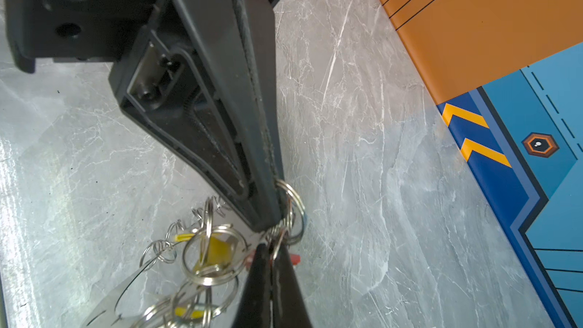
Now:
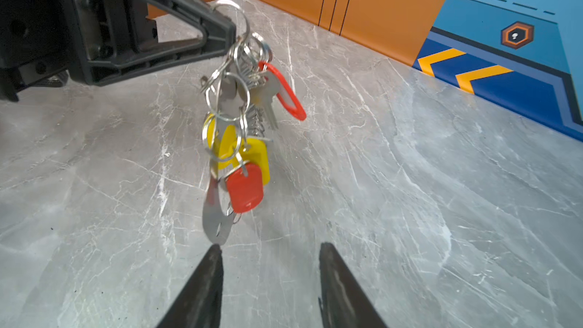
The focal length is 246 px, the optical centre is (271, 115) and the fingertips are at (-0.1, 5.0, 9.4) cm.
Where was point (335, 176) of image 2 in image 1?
[328, 178]
